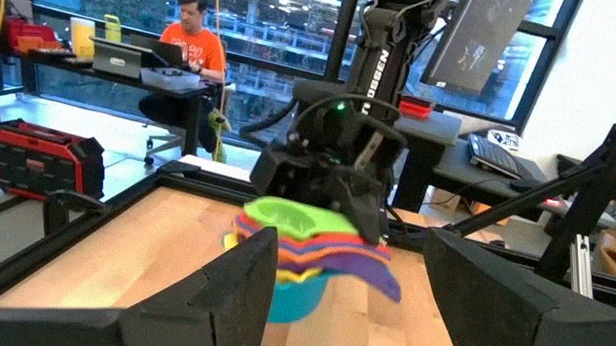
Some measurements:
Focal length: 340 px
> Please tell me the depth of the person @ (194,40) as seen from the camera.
~221 centimetres
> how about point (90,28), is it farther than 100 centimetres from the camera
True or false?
true
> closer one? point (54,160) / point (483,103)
point (54,160)
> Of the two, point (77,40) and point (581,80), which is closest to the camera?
point (77,40)
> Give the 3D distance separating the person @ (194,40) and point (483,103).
~259 centimetres
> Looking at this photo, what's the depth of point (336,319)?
~41 centimetres
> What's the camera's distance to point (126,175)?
~235 centimetres
